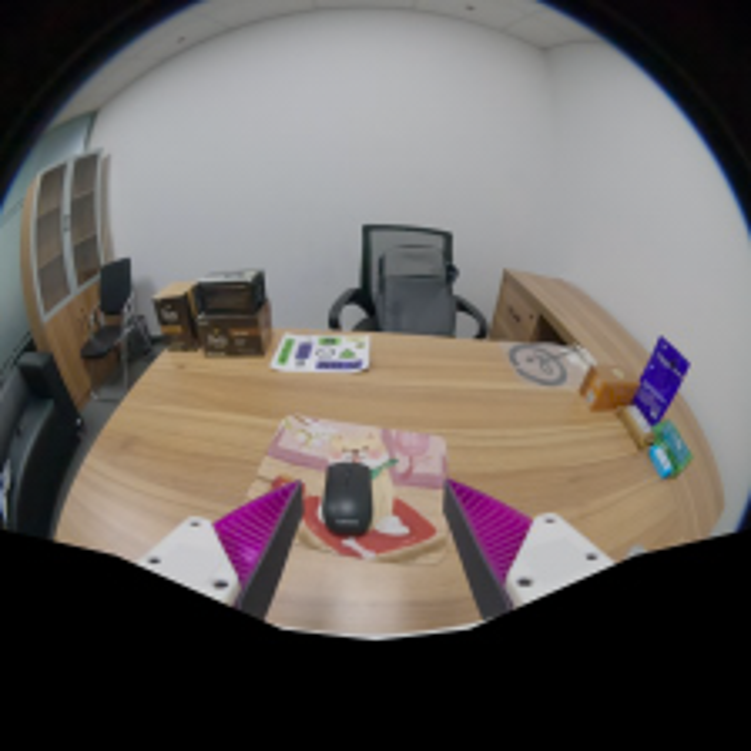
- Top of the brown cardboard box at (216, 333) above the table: 88 millimetres
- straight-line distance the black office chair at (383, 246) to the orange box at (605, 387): 1086 millimetres
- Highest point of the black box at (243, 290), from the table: 169 millimetres
